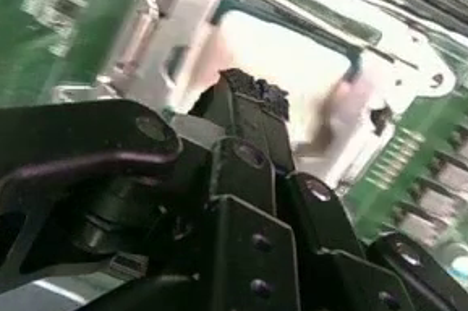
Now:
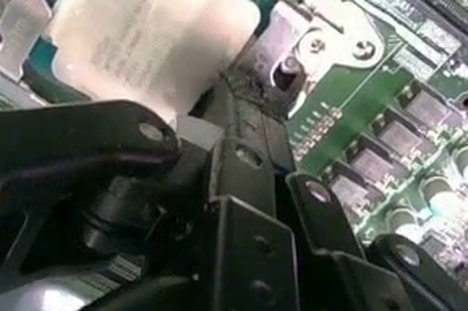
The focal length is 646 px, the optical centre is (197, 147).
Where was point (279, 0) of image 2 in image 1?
[364, 49]
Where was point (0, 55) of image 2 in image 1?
hidden
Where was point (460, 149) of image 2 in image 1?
out of view
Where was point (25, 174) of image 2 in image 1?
on the gripper
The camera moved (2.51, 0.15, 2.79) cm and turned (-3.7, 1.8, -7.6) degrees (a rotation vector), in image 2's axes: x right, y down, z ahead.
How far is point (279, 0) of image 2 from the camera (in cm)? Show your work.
In image 1: (364, 49)
Lens distortion: small
Without the rotation = (364, 49) rotated by (3.7, -1.8, 7.6) degrees = (359, 29)
Parallax in x = 359 − 279 = 80 px
Pixels from centre = 359 − 197 = 162 px
Depth = (focal length × move right − pixels from centre × move ahead) / parallax = (646 × 2.51 − 162 × 2.79) / 80 = (1621.46 − 451.98) / 80 = 1169.48 / 80 = 14.6 cm
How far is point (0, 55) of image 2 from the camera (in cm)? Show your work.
In image 1: hidden, so can't triangulate
Depth by eye ≈ 16.2 cm
